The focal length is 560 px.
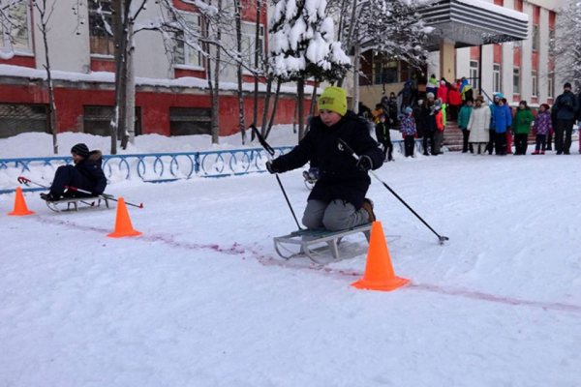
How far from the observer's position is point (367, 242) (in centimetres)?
582

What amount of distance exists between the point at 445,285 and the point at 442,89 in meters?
18.0

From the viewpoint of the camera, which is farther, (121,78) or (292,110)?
(292,110)

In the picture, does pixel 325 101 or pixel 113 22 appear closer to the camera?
pixel 325 101

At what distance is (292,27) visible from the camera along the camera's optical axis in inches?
633

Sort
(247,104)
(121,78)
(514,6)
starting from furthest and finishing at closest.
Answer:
(514,6) → (247,104) → (121,78)

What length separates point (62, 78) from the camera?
18.1m

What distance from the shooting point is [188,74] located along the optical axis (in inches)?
852

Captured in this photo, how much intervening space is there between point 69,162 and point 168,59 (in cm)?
902

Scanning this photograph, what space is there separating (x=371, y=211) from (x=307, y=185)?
559 cm

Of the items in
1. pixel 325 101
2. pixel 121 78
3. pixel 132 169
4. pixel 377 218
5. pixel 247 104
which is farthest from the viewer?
pixel 247 104

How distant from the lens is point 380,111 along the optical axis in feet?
56.0

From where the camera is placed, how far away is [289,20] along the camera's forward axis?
16297 mm

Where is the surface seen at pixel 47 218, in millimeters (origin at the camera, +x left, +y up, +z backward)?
(3607, -367, -8383)

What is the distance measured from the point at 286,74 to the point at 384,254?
12332 mm

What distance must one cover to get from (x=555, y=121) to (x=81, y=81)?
14.7 m

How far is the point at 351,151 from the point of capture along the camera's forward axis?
4.76m

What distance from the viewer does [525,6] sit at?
3825 cm

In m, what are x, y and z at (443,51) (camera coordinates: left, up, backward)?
(-7.24, 6.69, -26.58)

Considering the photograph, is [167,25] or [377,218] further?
[167,25]

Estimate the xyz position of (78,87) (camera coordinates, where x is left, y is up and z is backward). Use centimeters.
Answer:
(695, 348, -1852)

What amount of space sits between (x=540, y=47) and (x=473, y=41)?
49.7ft

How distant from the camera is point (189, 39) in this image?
1641 centimetres
